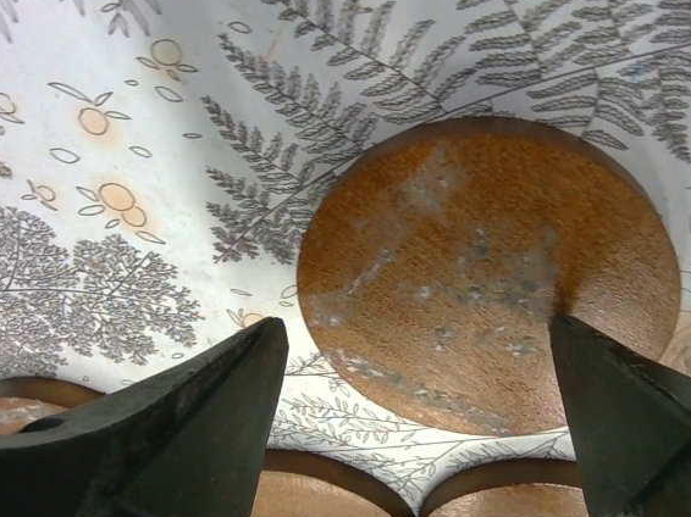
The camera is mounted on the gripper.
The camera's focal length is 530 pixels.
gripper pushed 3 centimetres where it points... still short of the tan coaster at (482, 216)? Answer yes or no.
no

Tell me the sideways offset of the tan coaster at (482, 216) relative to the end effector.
About 1.7 centimetres right.

